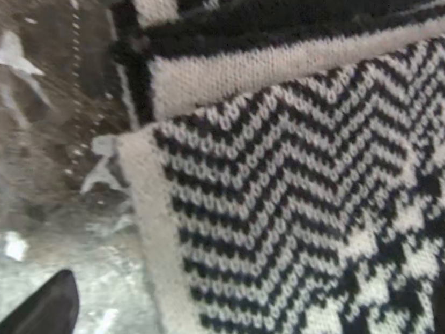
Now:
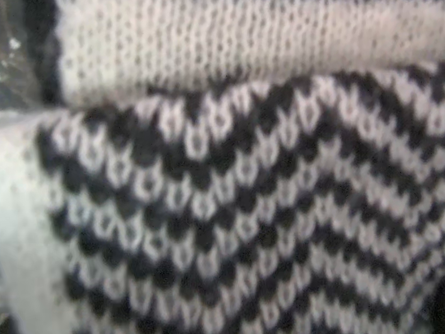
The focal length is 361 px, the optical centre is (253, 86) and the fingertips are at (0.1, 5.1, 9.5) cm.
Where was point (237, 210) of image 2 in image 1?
[247, 153]
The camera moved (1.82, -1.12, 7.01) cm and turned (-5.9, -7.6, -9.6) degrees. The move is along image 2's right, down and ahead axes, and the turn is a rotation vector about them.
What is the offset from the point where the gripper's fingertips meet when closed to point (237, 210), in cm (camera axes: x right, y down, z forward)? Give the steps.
Same point in image 1: (247, 153)
Lens distortion: small
Without the rotation = (247, 153) rotated by (5.9, 7.6, 9.6) degrees = (287, 118)
Disparity in y = 118 - 210 = -92 px
Pixels from centre = 118 - 86 = 32 px
Depth = (focal length * move down - pixels from centre * move ahead) / disparity = (361 * (-1.12) - 32 * 7.01) / (-92) = (-404.32 - 224.32) / (-92) = -628.64 / (-92) = 6.8 cm
Right of the camera = (x - centre x) * depth / focal length = (237 - 253) * 6.8 / 361 = -0.3 cm
Down from the camera = (y - centre y) * depth / focal length = (210 - 86) * 6.8 / 361 = 2.3 cm
From the fingertips = (right, down, depth) - fingertips = (-0.3, 2.3, 6.8) - (0.1, 5.1, 9.5) = (-0.4, -2.8, -2.7) cm
Would the fingertips close on that exact spot? no
